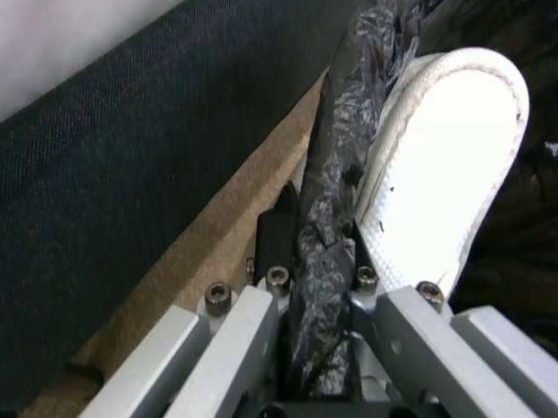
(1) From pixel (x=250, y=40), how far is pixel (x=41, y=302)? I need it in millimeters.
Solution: That's roughly 146 mm.
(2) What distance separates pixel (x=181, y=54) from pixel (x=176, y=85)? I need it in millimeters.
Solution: roughly 11 mm
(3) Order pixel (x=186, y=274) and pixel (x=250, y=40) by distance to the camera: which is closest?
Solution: Pixel (x=250, y=40) is closer.
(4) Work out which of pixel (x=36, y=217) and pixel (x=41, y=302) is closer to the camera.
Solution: Pixel (x=36, y=217) is closer to the camera.
